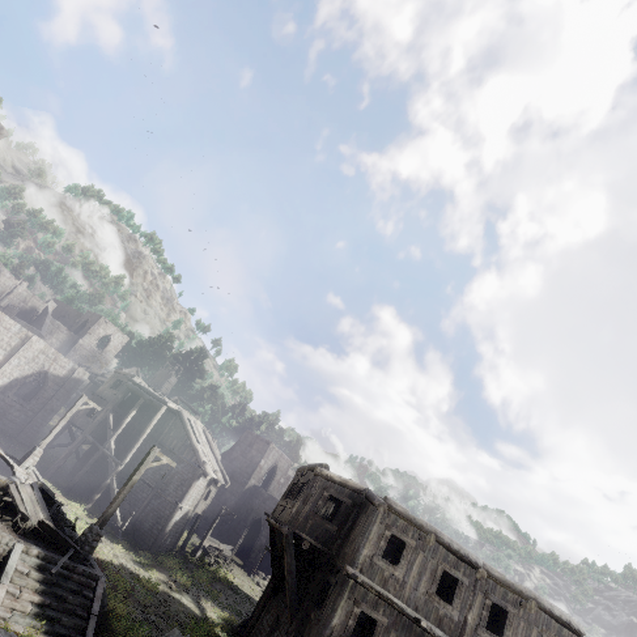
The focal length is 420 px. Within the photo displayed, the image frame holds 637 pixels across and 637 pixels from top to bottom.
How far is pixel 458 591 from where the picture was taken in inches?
671

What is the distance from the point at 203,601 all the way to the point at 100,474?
13397mm

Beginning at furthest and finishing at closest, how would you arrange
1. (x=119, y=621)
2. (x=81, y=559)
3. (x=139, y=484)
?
(x=139, y=484) → (x=119, y=621) → (x=81, y=559)

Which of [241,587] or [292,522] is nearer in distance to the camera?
[292,522]

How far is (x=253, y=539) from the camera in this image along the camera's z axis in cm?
4677

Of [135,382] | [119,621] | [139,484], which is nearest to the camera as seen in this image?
[119,621]

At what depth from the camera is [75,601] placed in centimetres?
1523

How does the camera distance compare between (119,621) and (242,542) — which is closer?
(119,621)

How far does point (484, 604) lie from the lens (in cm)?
1712

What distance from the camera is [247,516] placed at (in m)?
45.1

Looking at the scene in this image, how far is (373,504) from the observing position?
59.0 feet

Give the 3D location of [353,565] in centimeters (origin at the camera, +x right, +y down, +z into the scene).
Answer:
(120, 903, 1634)

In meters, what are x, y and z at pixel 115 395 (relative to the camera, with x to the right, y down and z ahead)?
(-17.76, 6.60, 35.94)

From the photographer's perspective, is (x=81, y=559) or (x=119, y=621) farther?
(x=119, y=621)

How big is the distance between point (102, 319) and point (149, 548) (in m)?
41.4

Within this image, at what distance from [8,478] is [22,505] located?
1941 mm

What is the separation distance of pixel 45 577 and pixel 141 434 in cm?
1962

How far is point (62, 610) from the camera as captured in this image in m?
14.8

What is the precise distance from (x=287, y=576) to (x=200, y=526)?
29.5 meters

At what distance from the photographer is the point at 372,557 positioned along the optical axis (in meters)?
16.6

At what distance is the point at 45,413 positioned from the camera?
36974 mm

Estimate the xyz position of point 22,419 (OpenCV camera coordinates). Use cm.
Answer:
(-2614, 877, 3606)

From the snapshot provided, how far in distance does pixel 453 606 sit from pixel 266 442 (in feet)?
110
